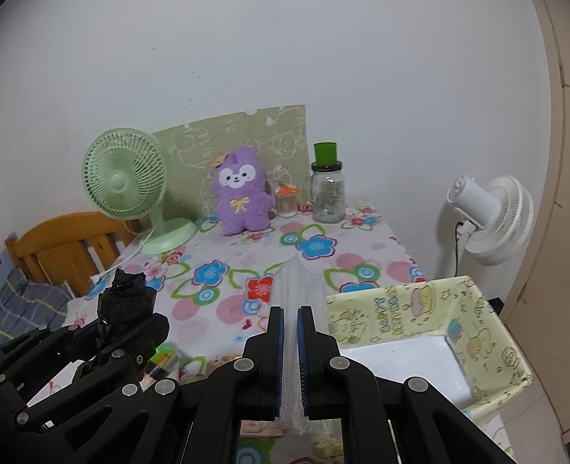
distance camera point (x=91, y=330)
Tell me briefly.
Answer:
Point (x=91, y=330) sits about 0.104 m away.
How far back from the lens is point (x=322, y=357)? Tell me briefly.
Answer:
The camera is 0.080 m from point (x=322, y=357).
In this picture, how far from the camera is point (x=292, y=276)? Tell me briefly.
Answer:
It's roughly 0.164 m from the lens.
Please tell me the depth of point (x=475, y=111) as seen from the camera. Tell me briefly.
Answer:
I'd say 0.578 m.
